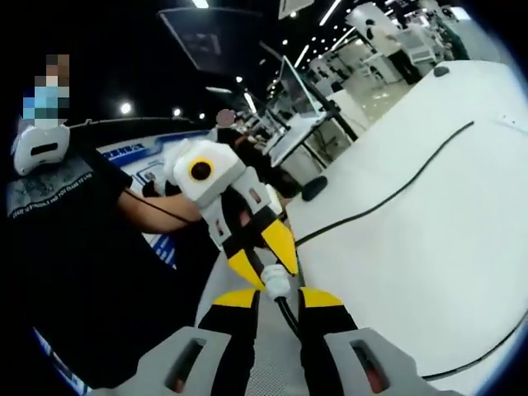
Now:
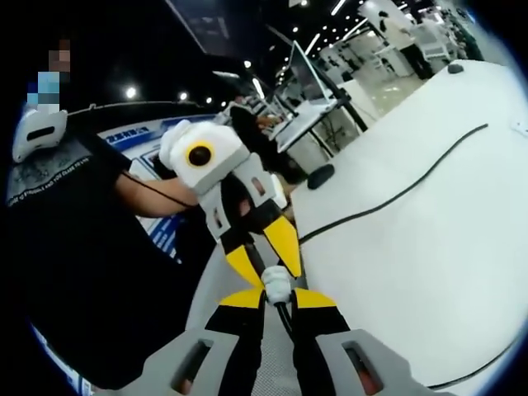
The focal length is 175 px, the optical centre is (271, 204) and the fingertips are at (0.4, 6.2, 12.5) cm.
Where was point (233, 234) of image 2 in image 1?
[234, 241]
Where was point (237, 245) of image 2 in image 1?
[237, 250]
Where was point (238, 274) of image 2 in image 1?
[239, 276]
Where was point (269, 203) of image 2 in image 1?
[265, 209]
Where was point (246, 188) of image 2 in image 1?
[244, 198]
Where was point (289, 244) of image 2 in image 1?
[285, 245]
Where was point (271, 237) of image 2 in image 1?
[269, 239]
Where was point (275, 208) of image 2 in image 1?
[270, 213]
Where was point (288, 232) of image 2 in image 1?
[284, 234]
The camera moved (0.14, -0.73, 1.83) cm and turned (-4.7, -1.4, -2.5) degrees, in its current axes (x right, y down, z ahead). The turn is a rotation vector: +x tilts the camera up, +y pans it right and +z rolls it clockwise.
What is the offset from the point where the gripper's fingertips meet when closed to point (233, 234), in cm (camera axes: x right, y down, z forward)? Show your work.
Match in image 1: (234, 241)
Lens distortion: small
With the camera's turn undone = (234, 241) rotated by (4.7, 1.4, 2.5) degrees = (238, 225)
Parallax in y = 225 - 234 = -9 px, too small to triangulate
Depth by eye ≈ 15.9 cm
Right of the camera ≈ -3.6 cm
Down from the camera ≈ 2.8 cm
From the fingertips = (right, down, depth) - fingertips = (-3.6, 2.8, 15.9) - (0.4, 6.2, 12.5) = (-4.0, -3.4, 3.4) cm
Would closing now pinch that exact spot? no
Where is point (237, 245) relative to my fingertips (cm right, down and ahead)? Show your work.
Match in image 1: (237, 250)
Lens distortion: small
With the camera's turn undone = (237, 250) rotated by (4.7, 1.4, 2.5) degrees = (240, 233)
Parallax in y = 233 - 245 = -12 px
Pixels from centre = 233 - 204 = 29 px
Depth = (focal length · move down - pixels from centre · move ahead) / parallax = (175 · (-0.73) - 29 · 1.83) / (-12) = (-127.75 - 53.07) / (-12) = -180.82 / (-12) = 15.1 cm
Right of the camera ≈ -3.1 cm
Down from the camera ≈ 3.6 cm
From the fingertips = (right, down, depth) - fingertips = (-3.1, 3.6, 15.1) - (0.4, 6.2, 12.5) = (-3.5, -2.6, 2.6) cm
Would closing now pinch that exact spot? no
